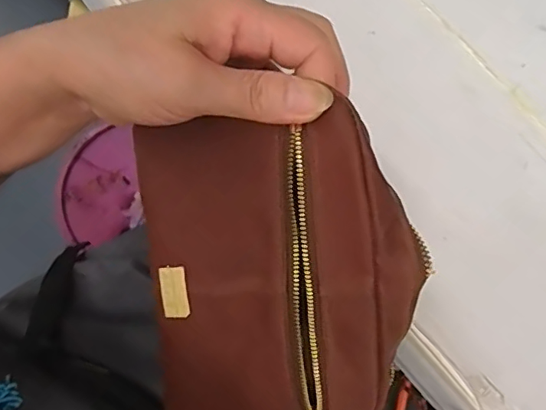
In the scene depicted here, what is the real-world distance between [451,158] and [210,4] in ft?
0.640

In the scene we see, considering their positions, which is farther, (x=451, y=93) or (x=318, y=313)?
(x=451, y=93)

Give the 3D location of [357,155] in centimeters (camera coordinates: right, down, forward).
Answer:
(3.6, -2.1, 23.0)

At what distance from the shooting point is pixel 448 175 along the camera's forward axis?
34.2 centimetres

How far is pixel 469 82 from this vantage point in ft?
1.169

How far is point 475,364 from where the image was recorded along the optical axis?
314 mm

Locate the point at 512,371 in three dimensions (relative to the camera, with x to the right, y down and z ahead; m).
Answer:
(0.143, 0.099, 0.315)

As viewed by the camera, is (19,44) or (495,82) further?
(495,82)

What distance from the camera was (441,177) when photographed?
341mm

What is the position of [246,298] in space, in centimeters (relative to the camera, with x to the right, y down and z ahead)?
(-1.3, 4.5, 24.9)

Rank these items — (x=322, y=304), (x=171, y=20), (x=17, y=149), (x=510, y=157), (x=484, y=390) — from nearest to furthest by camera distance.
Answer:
(x=171, y=20), (x=322, y=304), (x=17, y=149), (x=484, y=390), (x=510, y=157)

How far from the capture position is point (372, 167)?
0.755 feet

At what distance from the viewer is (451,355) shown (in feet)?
1.031

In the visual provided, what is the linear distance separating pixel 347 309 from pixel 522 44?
239mm

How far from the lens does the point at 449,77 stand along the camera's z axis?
356 millimetres

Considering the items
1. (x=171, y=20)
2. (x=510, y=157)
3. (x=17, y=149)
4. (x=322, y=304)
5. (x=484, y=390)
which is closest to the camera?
(x=171, y=20)

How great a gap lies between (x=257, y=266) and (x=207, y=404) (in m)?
0.087

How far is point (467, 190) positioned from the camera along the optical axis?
34.1 cm

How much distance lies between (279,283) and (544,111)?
0.753 feet

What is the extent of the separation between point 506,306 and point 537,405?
0.194ft

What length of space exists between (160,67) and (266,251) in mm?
95

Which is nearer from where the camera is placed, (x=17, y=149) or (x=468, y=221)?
(x=17, y=149)

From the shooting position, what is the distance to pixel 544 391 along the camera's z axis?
0.314 metres
